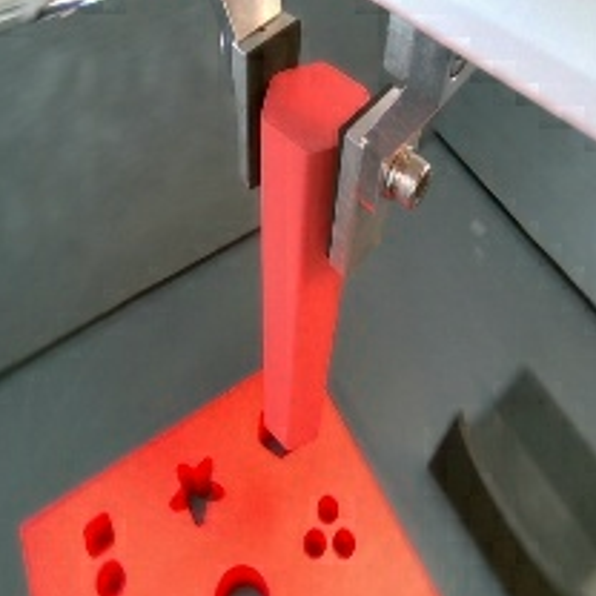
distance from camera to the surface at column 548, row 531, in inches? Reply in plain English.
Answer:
In this image, the depth of the surface at column 548, row 531 is roughly 14.2 in.
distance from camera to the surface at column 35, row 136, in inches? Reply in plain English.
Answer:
In this image, the depth of the surface at column 35, row 136 is roughly 15.4 in.
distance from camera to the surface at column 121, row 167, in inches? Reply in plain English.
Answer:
In this image, the depth of the surface at column 121, row 167 is roughly 16.7 in.
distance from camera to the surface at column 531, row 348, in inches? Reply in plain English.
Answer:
In this image, the depth of the surface at column 531, row 348 is roughly 17.7 in.
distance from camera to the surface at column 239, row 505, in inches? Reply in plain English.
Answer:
In this image, the depth of the surface at column 239, row 505 is roughly 12.5 in.
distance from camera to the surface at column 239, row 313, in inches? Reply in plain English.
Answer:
In this image, the depth of the surface at column 239, row 313 is roughly 17.7 in.
